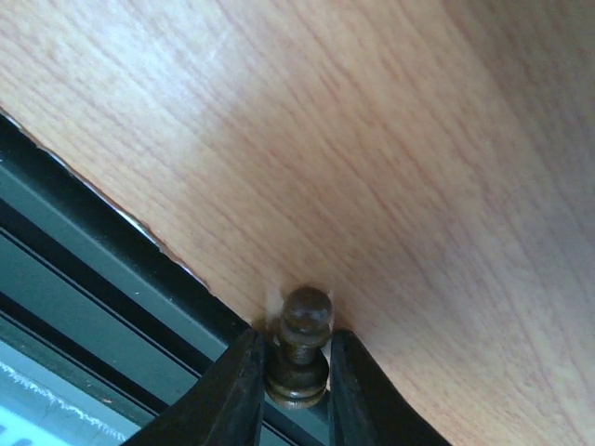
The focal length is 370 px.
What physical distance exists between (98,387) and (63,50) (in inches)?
4.00

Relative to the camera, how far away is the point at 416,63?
0.059 metres

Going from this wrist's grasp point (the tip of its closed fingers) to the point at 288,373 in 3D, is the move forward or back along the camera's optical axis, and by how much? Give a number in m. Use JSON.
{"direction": "back", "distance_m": 0.029}

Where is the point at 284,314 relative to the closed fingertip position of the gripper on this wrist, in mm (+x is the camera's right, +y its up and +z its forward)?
(-4, 11, -11)

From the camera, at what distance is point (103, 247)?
0.086 m

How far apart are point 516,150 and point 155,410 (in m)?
0.127

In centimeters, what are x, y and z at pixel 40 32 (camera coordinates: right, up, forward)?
(-4.4, 3.2, 6.1)

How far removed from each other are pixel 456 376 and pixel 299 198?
67 millimetres

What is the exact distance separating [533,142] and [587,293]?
0.040 metres

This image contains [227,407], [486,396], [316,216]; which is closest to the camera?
[227,407]

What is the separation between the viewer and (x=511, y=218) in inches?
2.81

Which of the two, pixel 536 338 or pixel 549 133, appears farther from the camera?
pixel 536 338

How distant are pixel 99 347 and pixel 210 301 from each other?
4.0 cm

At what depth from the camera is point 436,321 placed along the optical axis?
87 millimetres

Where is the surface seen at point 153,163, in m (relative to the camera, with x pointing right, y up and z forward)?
(-0.028, 0.012, 0.072)

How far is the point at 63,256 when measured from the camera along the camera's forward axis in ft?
0.297

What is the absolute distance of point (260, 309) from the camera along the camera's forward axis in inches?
3.54

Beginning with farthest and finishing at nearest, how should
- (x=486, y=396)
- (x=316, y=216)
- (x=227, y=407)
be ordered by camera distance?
(x=486, y=396), (x=316, y=216), (x=227, y=407)

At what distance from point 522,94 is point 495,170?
14 mm

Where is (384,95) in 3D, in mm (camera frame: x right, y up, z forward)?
(15, 22, 62)

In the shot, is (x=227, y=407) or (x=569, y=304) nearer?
(x=227, y=407)

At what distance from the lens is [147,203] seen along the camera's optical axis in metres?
0.077

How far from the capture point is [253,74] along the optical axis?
6.2cm

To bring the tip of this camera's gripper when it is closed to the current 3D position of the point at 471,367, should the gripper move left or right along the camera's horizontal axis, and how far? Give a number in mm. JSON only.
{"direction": "right", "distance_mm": 44}

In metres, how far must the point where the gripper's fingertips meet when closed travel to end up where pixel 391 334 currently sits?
0.023

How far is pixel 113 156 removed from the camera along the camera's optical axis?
0.237ft

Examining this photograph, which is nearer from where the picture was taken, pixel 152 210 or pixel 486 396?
pixel 152 210
